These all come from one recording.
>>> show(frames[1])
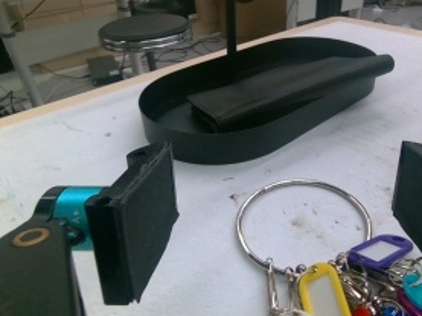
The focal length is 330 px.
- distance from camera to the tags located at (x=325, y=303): 151 millimetres
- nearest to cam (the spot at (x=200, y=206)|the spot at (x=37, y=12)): The spot at (x=200, y=206)
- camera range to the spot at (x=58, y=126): 358 millimetres
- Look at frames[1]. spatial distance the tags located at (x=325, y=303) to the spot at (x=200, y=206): 112 millimetres
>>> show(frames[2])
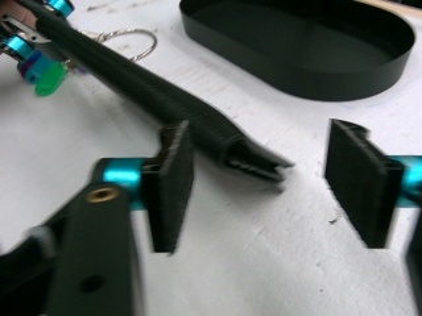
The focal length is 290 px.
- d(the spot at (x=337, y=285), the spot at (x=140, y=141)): 180 millimetres
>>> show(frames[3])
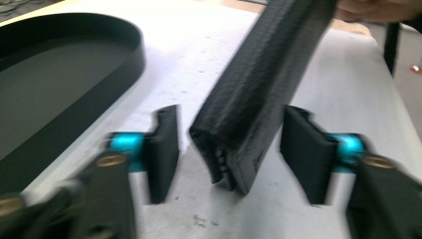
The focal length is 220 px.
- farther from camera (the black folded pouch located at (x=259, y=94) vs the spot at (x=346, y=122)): The spot at (x=346, y=122)
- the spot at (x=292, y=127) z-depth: 98 millimetres
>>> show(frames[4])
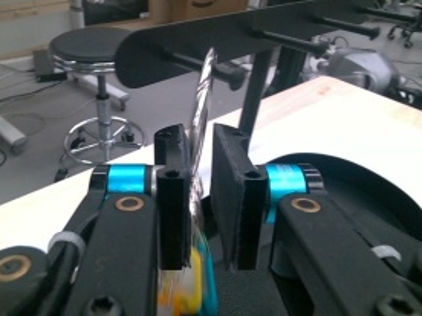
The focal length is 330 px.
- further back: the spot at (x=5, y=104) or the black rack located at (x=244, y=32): The spot at (x=5, y=104)
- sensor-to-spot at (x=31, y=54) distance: 2077 millimetres
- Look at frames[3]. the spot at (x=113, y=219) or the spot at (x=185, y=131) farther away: The spot at (x=185, y=131)
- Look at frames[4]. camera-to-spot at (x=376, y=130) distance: 495 millimetres
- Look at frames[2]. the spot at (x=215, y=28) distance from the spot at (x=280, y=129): 210 millimetres
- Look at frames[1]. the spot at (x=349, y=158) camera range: 264 millimetres
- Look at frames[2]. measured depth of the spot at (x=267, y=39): 337 millimetres
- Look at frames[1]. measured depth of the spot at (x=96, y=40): 1812 millimetres
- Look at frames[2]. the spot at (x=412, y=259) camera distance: 72 millimetres
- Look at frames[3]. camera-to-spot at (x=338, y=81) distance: 256 millimetres
